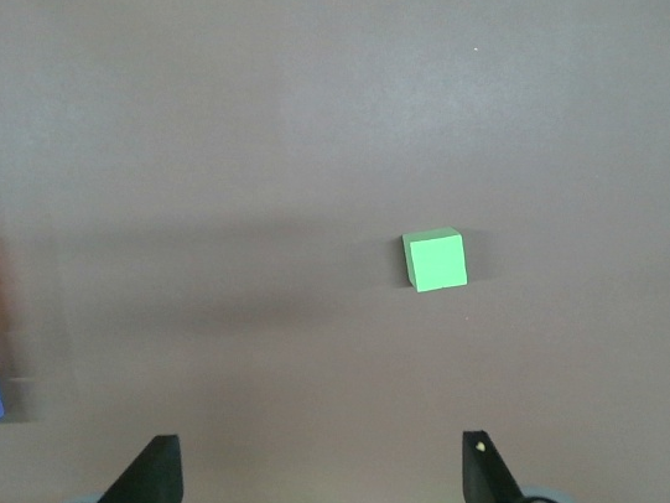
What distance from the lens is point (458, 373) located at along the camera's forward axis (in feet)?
2.065

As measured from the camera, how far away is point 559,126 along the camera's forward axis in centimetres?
56.0

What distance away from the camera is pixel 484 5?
53.7 centimetres

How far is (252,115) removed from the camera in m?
0.572

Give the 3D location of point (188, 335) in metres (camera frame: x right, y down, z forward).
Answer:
(-0.191, 0.110, 0.633)

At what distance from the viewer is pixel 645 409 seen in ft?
2.067

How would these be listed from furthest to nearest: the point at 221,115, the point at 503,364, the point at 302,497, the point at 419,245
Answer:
the point at 302,497, the point at 503,364, the point at 221,115, the point at 419,245

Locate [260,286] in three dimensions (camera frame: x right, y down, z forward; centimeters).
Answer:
(-9.4, 4.5, 61.5)

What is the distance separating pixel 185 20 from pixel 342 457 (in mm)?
589

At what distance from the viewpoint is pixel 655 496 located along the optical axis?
657 mm

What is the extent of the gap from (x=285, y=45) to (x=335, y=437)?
1.664 feet

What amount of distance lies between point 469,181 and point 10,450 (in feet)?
2.381

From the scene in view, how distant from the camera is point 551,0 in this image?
0.533 metres

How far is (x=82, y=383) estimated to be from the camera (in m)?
0.653

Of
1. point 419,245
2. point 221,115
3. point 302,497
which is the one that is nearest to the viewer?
point 419,245

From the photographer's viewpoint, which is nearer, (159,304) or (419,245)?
(419,245)

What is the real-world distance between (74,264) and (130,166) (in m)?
0.148

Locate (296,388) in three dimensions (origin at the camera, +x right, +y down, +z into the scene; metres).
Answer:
(-0.051, 0.185, 0.643)

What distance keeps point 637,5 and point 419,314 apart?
0.436 meters

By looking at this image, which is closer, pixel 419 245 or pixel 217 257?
pixel 419 245

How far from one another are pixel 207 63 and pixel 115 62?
0.348 feet

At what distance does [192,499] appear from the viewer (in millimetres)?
685

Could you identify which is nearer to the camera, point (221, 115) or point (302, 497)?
point (221, 115)
